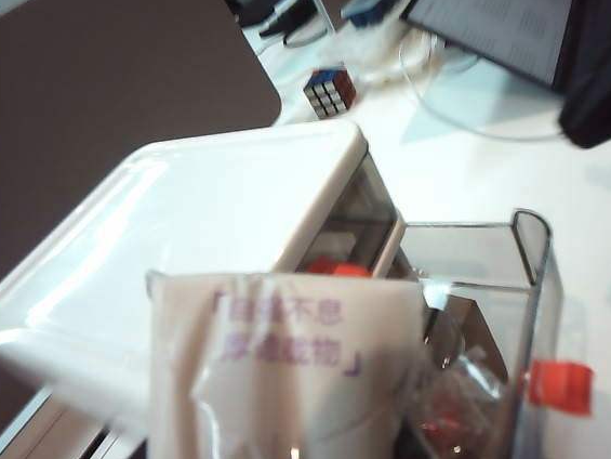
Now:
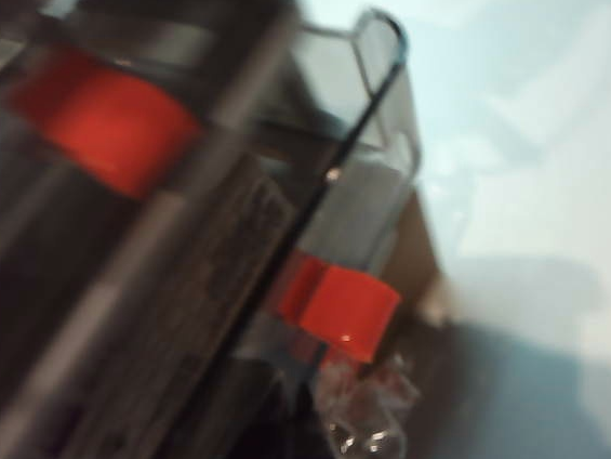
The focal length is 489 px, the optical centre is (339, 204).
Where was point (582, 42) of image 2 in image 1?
[578, 190]
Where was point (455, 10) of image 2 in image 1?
[477, 177]
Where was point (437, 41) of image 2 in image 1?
[467, 202]
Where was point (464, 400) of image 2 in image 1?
out of view
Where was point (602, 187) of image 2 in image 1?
out of view
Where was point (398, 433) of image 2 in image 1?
out of view
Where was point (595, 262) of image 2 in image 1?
out of view
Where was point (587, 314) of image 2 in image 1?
out of view
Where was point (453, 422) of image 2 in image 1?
out of view
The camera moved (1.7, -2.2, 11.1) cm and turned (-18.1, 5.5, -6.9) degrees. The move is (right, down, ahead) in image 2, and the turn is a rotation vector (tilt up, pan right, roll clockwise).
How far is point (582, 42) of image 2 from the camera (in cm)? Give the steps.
Same point in image 1: (578, 190)
Lens distortion: small
With the camera's turn undone = (578, 190) rotated by (18.1, -5.5, 6.9) degrees = (542, 60)
Disparity in x = 542 - 582 = -40 px
Pixels from centre = 542 - 339 = 203 px
Depth = (focal length · move right - pixels from centre · move ahead) / disparity = (489 · 1.7 - 203 · 11.1) / (-40) = (831.3 - 2253.3) / (-40) = -1422 / (-40) = 35.5 cm
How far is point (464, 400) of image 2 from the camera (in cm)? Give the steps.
Same point in image 1: out of view, so can't triangulate
Depth by eye ≈ 24.5 cm
